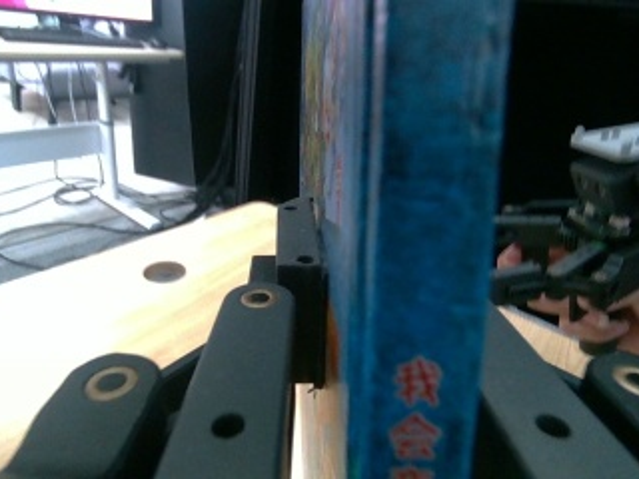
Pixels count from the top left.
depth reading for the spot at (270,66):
1537 millimeters
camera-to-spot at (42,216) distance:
1851 millimeters
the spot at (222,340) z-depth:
67 millimeters
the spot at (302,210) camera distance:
128 millimeters
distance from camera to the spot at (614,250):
267 millimeters
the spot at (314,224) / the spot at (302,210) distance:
15 millimeters
